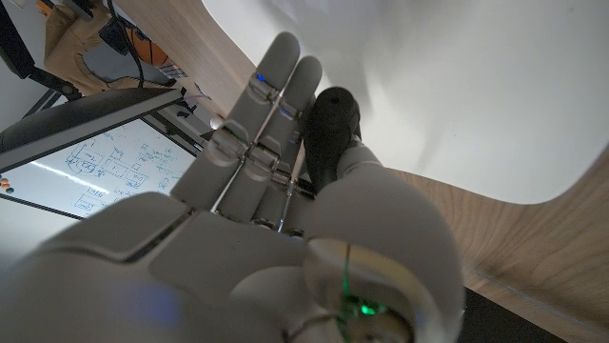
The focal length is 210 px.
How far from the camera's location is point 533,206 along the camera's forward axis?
0.566ft

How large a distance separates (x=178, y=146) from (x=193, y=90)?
1011 millimetres

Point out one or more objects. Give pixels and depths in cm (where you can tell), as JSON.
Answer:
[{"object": "black air blower", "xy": [333, 133]}, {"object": "white plate", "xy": [458, 95], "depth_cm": 11.0}]

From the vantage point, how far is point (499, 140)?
0.380 feet

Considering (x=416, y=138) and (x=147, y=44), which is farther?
(x=147, y=44)

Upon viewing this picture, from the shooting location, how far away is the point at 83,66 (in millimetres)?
1208

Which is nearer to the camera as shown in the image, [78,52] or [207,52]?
[207,52]

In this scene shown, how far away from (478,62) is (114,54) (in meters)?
1.807

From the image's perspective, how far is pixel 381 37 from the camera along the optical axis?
0.109 m

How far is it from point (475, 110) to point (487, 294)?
0.599 m

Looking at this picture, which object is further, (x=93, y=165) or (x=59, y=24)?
(x=93, y=165)

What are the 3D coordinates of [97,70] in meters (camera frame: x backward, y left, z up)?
(-1.261, 1.212, 0.588)

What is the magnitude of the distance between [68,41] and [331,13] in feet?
5.590

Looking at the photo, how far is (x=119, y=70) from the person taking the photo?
4.357 feet

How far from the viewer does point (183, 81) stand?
0.959 metres

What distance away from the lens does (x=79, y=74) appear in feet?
4.006

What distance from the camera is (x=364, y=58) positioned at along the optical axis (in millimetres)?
125

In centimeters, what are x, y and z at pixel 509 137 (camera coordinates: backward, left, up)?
(-11.1, -11.0, 1.9)
